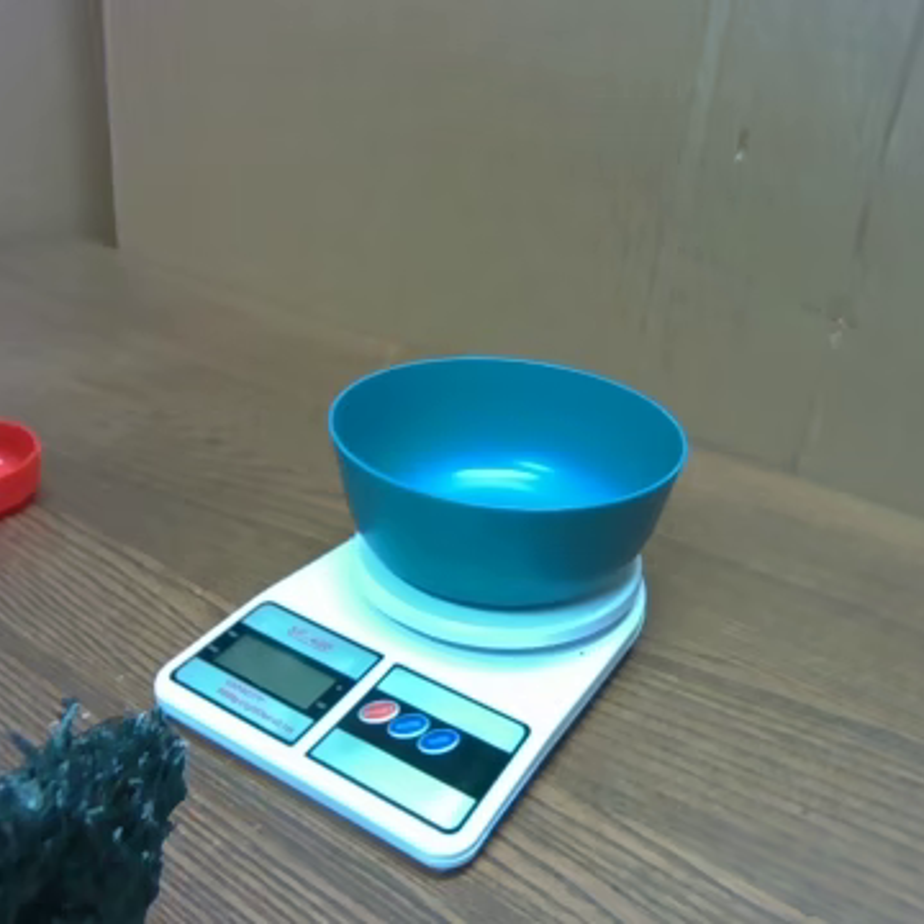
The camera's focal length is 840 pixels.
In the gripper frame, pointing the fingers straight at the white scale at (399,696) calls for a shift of 7.8 cm left and 15.6 cm down.
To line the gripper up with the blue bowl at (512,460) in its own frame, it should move 4.6 cm left and 12.6 cm down.
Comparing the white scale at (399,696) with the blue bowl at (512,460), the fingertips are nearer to the white scale.
